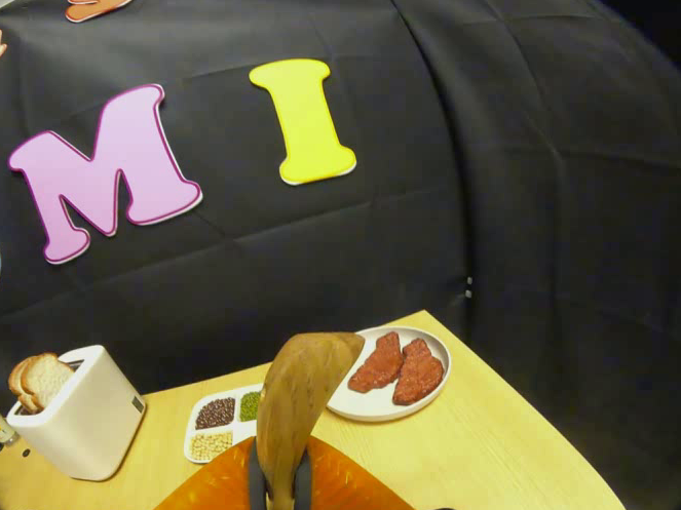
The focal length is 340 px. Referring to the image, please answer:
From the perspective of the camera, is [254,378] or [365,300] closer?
[254,378]

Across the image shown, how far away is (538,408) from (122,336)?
103.1 centimetres

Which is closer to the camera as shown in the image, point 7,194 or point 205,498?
point 205,498

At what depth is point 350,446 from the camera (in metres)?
0.337

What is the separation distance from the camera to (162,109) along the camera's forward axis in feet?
1.647

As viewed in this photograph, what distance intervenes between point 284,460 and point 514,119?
0.766 metres

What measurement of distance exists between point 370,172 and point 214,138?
323 millimetres

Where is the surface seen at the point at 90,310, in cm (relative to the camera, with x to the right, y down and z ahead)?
(-49.7, 11.6, 51.7)

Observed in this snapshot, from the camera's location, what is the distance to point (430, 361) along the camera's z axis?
434 mm

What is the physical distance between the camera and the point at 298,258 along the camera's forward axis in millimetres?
656

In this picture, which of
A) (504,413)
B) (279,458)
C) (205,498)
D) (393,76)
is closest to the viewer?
(205,498)

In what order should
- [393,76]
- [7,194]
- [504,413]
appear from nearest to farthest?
[504,413] → [7,194] → [393,76]

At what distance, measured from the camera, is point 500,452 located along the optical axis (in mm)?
271

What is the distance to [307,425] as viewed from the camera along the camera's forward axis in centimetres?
9.9

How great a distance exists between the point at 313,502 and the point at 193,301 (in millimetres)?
594

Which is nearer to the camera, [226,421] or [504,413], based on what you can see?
[504,413]

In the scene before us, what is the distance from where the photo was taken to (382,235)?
0.717 metres

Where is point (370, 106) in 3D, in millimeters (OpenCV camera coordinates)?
(81, -370, 657)

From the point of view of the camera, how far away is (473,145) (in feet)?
2.286

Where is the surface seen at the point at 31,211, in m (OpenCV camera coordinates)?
(-0.587, -0.125, 0.428)

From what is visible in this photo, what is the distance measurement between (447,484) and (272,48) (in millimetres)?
855

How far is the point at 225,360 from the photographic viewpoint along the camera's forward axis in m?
0.639

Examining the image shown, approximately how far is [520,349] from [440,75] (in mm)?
778
